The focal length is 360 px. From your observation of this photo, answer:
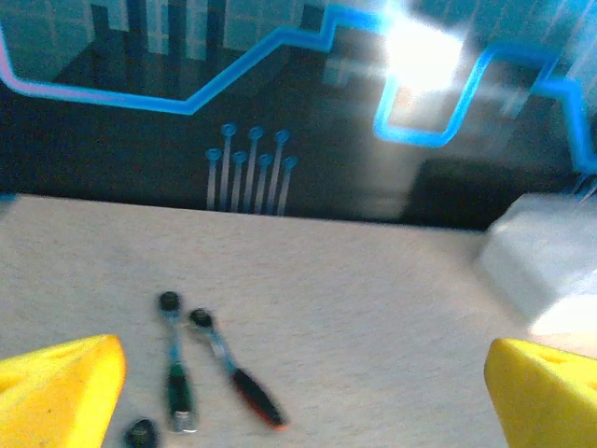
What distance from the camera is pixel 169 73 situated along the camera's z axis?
446 millimetres

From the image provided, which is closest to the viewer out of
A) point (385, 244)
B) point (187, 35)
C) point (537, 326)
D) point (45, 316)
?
point (45, 316)

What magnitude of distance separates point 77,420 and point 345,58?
1.553 ft

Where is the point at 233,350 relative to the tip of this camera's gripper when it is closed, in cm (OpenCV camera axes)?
(-6.8, 9.6, 27.9)

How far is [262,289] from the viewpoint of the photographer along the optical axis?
44.5cm

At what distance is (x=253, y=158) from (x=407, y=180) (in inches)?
9.84

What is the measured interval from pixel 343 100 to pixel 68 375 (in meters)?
0.478

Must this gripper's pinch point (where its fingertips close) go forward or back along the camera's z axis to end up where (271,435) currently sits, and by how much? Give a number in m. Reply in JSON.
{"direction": "forward", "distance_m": 0.220}

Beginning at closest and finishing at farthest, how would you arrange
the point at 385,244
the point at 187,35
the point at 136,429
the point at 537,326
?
the point at 136,429, the point at 187,35, the point at 537,326, the point at 385,244

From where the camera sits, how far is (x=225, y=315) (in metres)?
0.404

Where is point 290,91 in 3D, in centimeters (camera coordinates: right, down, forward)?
(-1.0, -17.4, 47.8)

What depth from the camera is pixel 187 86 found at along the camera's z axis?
45.9 centimetres

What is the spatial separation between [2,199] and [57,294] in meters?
0.216

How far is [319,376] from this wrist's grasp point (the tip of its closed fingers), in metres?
0.300

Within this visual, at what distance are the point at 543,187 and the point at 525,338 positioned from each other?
0.301 m

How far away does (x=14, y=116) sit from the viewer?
45.4 cm

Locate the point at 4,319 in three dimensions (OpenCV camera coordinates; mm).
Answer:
(-286, 94, 350)

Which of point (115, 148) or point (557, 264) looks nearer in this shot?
point (557, 264)

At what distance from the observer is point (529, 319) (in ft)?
1.572

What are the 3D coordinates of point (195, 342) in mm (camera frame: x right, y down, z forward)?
(-105, 121, 370)

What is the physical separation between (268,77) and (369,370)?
1.214ft

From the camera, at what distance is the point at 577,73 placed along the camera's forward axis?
513 mm

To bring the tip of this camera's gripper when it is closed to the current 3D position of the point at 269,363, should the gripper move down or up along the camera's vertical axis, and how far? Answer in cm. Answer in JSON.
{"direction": "down", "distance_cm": 10.8}

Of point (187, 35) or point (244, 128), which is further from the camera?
point (244, 128)

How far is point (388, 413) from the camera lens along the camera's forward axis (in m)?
0.349

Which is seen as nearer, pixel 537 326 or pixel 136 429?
pixel 136 429

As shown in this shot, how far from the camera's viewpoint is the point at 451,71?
489 millimetres
